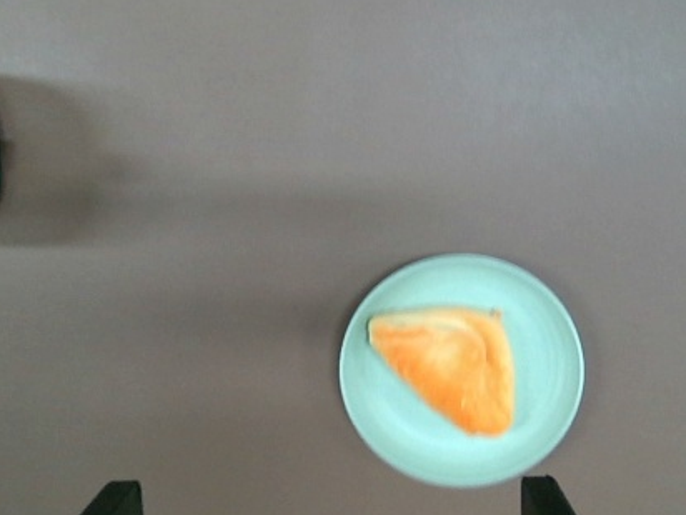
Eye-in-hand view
How far is it from the spot at pixel (x=280, y=120) over to the spot at pixel (x=658, y=329)? (in cm) Round it. Just the number.
Answer:
35
How far back from the lens is the spot at pixel (x=302, y=262)? (in cm) Round it. Just the number.
Answer:
54
Depth of the spot at pixel (x=658, y=329) from the viewer? (in cm) Round it. Just the number.
Answer:
51
